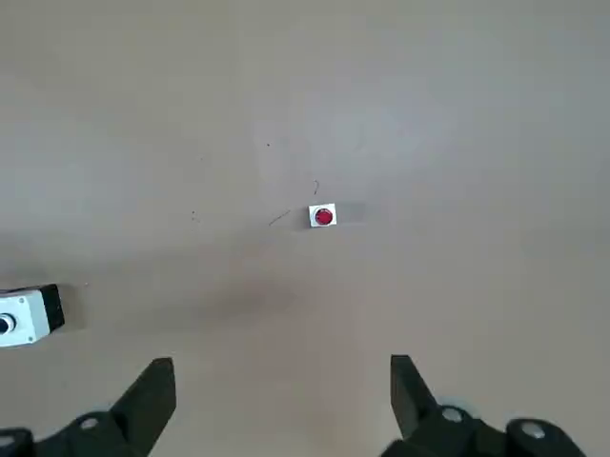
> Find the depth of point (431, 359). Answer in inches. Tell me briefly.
Estimated at 23.7 in.
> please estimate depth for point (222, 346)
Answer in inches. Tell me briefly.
Around 23.7 in.
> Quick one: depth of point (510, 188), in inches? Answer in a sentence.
It's about 22.3 in away.
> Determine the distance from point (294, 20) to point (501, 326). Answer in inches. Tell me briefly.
Around 22.6 in, point to point.
